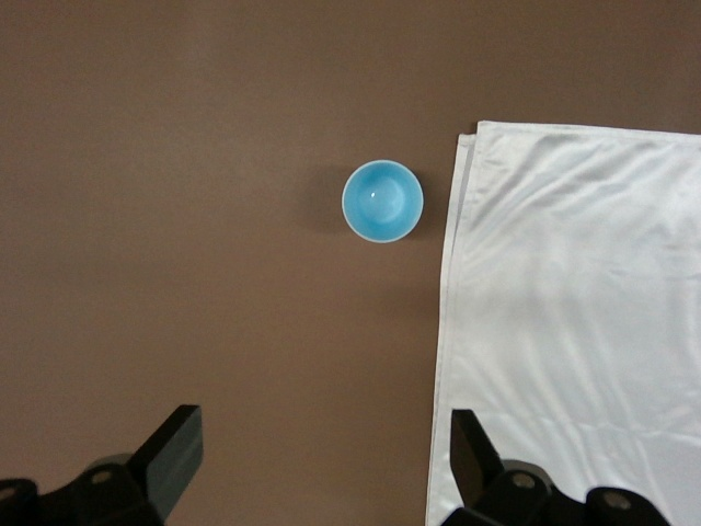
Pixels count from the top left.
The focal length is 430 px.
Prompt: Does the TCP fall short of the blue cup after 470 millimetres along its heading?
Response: no

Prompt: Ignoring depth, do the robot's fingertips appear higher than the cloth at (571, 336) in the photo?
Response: No.

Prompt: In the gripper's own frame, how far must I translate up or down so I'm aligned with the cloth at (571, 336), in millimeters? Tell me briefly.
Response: Move 48 millimetres down.

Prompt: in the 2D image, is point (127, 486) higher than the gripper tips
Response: No.

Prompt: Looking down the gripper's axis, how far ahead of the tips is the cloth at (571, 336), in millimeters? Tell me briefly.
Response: 328 millimetres forward.

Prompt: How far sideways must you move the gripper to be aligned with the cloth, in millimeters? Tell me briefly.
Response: I'd say 264 millimetres to the right.

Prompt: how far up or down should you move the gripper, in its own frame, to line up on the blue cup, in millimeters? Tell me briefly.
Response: Roughly 114 millimetres up.

